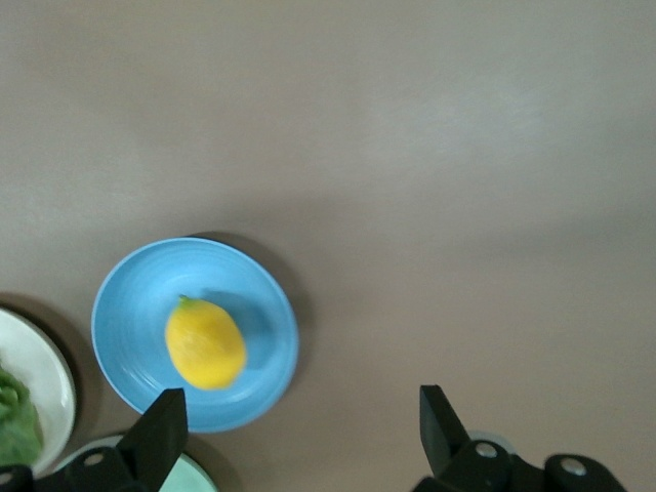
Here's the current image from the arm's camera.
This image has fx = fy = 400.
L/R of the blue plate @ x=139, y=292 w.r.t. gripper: left
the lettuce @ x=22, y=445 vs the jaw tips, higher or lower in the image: lower
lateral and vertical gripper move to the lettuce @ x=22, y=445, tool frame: left 0.302 m; down 0.169 m
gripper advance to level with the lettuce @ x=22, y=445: 0.223 m
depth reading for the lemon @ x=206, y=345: 0.335 m
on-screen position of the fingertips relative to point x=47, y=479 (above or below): above
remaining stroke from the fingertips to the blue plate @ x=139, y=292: 0.221 m
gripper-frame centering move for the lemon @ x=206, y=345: left 0.092 m; down 0.043 m
